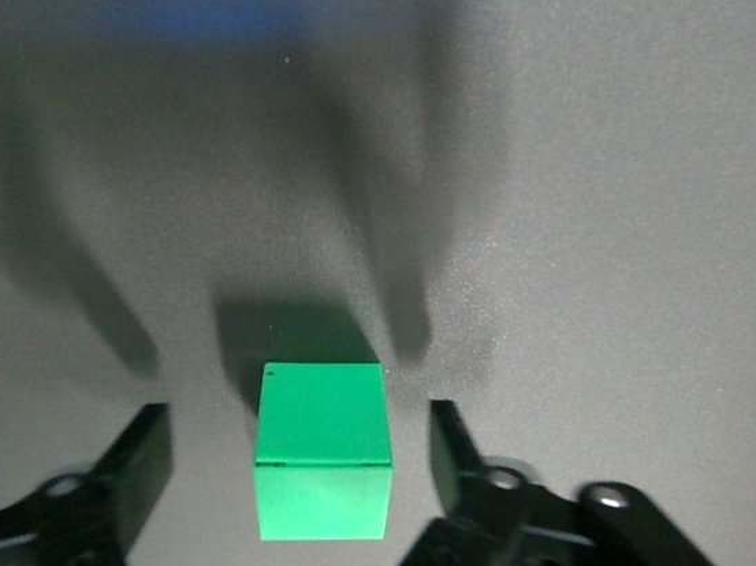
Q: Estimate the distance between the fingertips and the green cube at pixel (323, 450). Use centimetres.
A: 3.7
